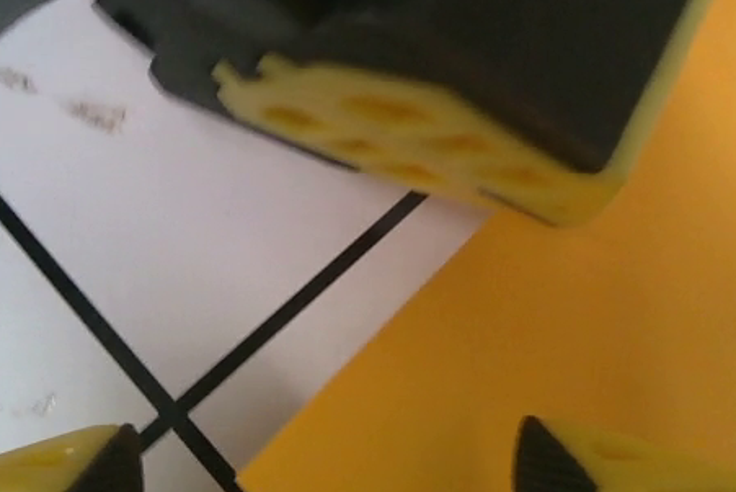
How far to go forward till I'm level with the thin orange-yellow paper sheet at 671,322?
roughly 2.2 in
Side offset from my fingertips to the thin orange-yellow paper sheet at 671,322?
right 3.2 in
